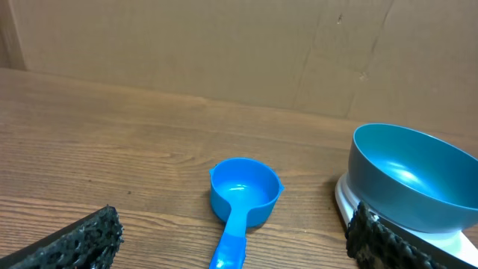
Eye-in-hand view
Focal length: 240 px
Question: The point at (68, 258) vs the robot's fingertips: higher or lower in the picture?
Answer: Lower

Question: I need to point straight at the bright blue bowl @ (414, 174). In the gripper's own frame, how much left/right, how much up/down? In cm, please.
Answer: Right: 26.5 cm, down: 14.2 cm

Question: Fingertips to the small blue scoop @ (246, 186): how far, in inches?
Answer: ~9.5 in

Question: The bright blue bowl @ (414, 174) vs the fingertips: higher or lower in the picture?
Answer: Higher

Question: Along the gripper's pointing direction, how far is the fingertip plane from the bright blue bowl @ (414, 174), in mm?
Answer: ~231 mm

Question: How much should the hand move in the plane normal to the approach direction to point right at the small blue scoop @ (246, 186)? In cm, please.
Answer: Right: 1.0 cm, down: 13.8 cm

